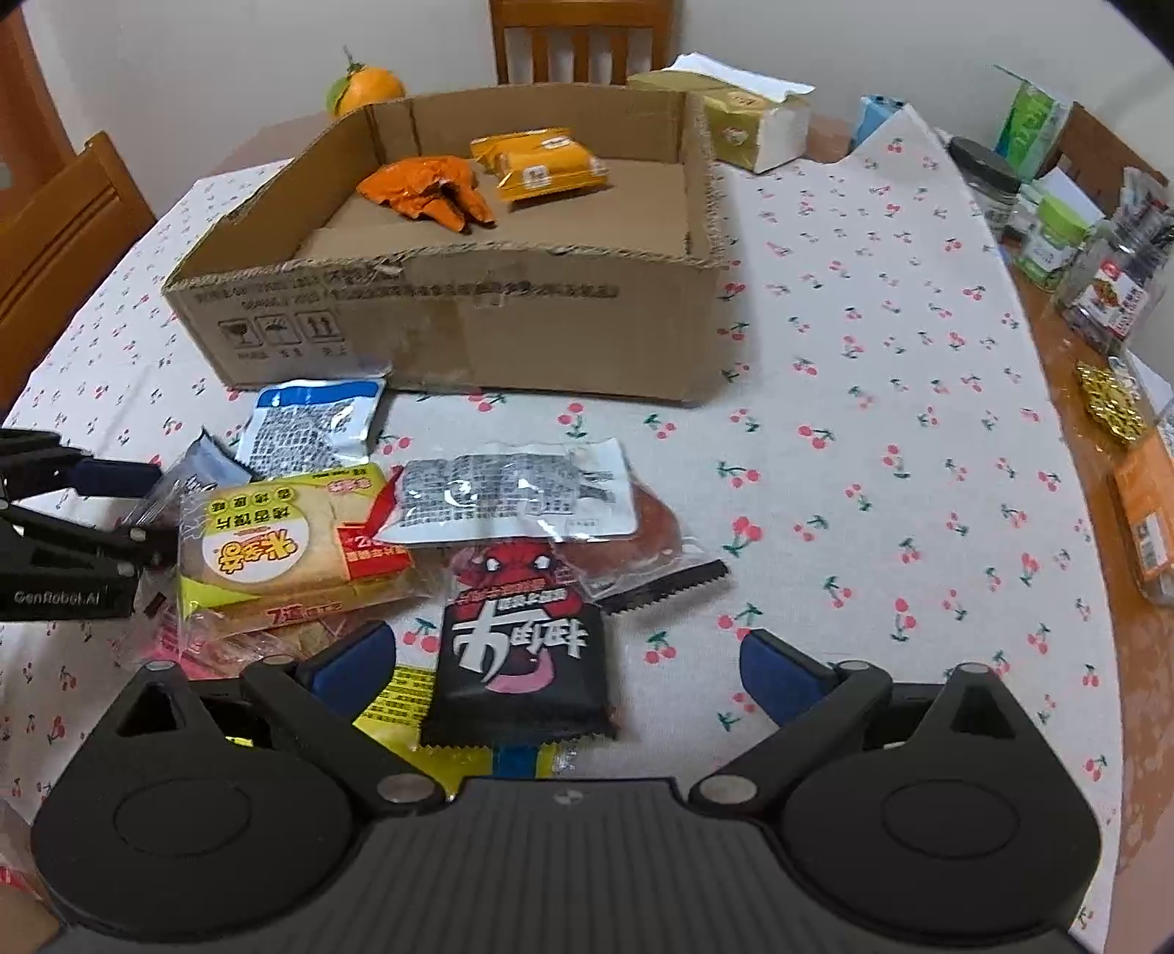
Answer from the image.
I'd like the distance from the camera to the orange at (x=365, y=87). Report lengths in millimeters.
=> 387 mm
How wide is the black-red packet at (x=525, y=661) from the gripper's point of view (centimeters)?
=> 5.2 cm
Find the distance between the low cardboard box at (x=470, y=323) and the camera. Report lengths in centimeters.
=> 20.4 cm
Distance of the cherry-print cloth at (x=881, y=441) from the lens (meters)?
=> 0.223 m
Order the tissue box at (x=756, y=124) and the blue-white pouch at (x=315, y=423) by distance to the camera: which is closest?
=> The blue-white pouch
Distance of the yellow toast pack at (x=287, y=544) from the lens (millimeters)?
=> 166 mm
